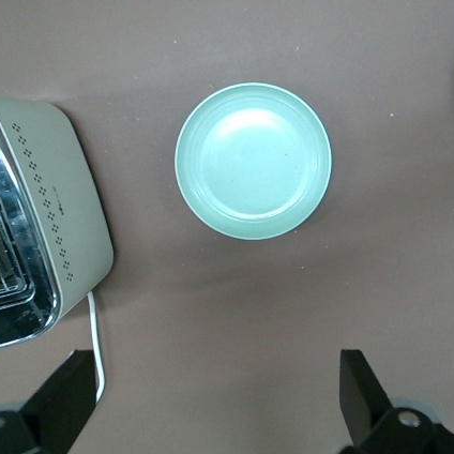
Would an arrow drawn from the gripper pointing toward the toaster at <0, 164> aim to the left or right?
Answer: Left.
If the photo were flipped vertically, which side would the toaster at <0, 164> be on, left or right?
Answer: Left.
